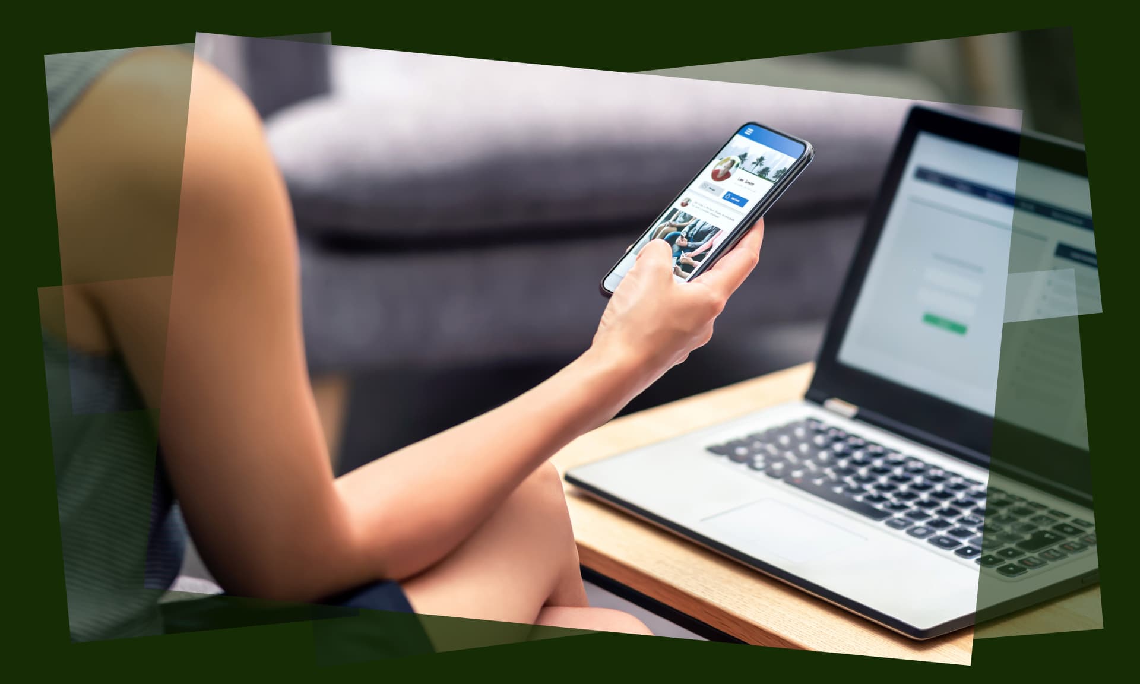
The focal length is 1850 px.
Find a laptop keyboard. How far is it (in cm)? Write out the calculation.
Position in the image: (913, 497)
Edge pixels: (712, 446), (1081, 552)
Size in the image = sqrt((1081 - 712)^2 + (552 - 446)^2) = 384 px
Actual size: about 22.6 cm
Distance = focal length * actual size / size in the image = 1850 * 22.6 / 384 = 108.9 cm
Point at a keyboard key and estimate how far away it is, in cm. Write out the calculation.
Position in the image: (838, 499)
Edge pixels: (784, 478), (889, 516)
Size in the image = sqrt((889 - 784)^2 + (516 - 478)^2) = 112 px
Actual size: about 6.6 cm
Distance = focal length * actual size / size in the image = 1850 * 6.6 / 112 = 109.0 cm
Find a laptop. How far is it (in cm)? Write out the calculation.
Position in the image: (918, 404)
Edge pixels: (804, 586), (1077, 148)
Size in the image = sqrt((1077 - 804)^2 + (586 - 148)^2) = 516 px
Actual size: about 31.1 cm
Distance = focal length * actual size / size in the image = 1850 * 31.1 / 516 = 111.5 cm
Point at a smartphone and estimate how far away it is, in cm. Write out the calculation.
Position in the image: (721, 200)
Edge pixels: (604, 294), (796, 137)
Size in the image = sqrt((796 - 604)^2 + (294 - 137)^2) = 248 px
Actual size: about 14.0 cm
Distance = focal length * actual size / size in the image = 1850 * 14.0 / 248 = 104.4 cm
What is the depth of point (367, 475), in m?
0.975
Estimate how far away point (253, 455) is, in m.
0.914
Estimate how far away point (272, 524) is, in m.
0.927
